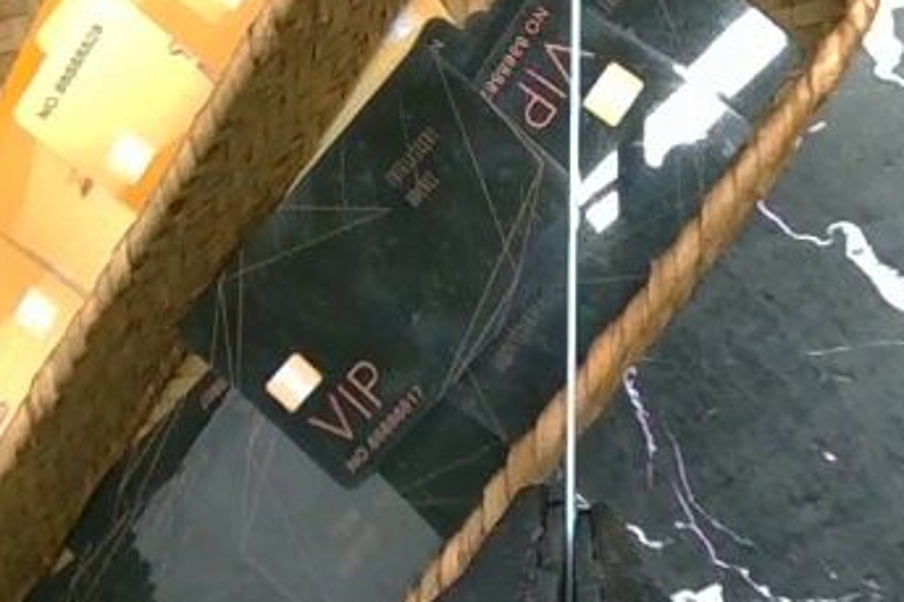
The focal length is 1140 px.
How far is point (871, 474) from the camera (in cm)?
25.7
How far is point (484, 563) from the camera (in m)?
0.114
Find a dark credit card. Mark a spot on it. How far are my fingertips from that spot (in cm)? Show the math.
Where the fingertips would meet: pixel (568, 514), depth ≈ 14.9 cm
Dark credit card: pixel (356, 303), depth ≈ 24.8 cm
Ahead = object depth - fingertip depth = 24.8 - 14.9 = 9.9 cm
Right of the fingertips ≈ -4.8 cm
Down from the fingertips ≈ -3.4 cm
Total distance = √(ahead² + right² + down²) = √(9.9² + (-4.8)² + (-3.4)²) = 11.5 cm
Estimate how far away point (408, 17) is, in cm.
24.4
